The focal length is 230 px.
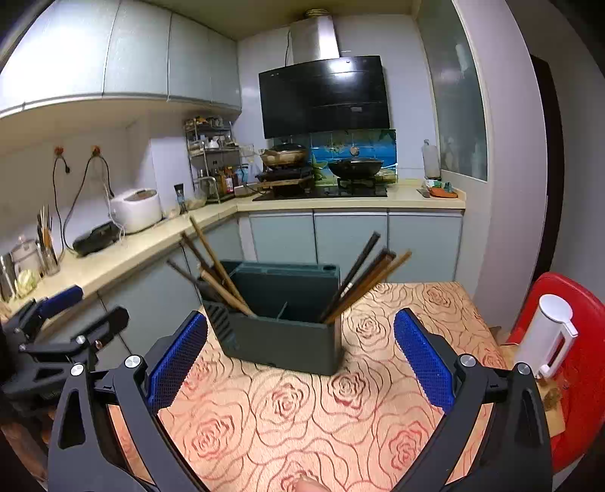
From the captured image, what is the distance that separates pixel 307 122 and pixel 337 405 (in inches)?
59.12

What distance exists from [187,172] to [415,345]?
1571mm

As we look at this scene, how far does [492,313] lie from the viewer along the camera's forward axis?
2.447ft

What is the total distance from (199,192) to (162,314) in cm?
90.3

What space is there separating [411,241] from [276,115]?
1.169 m

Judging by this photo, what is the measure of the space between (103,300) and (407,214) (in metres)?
1.250

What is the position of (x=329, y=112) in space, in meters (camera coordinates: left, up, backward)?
(-0.183, 0.860, -1.292)

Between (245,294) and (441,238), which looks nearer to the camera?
(245,294)

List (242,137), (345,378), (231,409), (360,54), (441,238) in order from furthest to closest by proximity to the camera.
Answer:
(242,137), (360,54), (441,238), (345,378), (231,409)

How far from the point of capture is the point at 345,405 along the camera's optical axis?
27.1 cm

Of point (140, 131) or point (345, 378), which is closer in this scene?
point (345, 378)

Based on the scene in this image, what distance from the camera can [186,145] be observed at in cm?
129.3

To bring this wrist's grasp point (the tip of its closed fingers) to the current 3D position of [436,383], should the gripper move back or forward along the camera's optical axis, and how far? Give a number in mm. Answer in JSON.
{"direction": "back", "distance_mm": 65}

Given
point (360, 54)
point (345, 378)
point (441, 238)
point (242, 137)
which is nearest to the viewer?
point (345, 378)

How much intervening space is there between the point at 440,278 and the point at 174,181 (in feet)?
5.292

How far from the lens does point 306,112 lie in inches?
52.37

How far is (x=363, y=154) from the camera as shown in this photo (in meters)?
1.443

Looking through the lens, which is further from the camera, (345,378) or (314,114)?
(314,114)

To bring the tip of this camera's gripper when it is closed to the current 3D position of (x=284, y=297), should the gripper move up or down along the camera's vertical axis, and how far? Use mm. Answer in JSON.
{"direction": "down", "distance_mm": 35}

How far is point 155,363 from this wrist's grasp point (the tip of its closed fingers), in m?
0.084

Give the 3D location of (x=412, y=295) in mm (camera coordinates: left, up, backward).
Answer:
(-260, -109, -490)

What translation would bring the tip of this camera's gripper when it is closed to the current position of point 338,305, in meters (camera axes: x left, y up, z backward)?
(-0.043, -0.031, -0.138)

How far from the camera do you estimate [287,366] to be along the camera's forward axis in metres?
0.340

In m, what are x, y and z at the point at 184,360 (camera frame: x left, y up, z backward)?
(0.050, -0.048, -0.083)

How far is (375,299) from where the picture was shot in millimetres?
500

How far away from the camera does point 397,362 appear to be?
325 mm

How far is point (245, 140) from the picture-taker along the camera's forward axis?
164.3cm
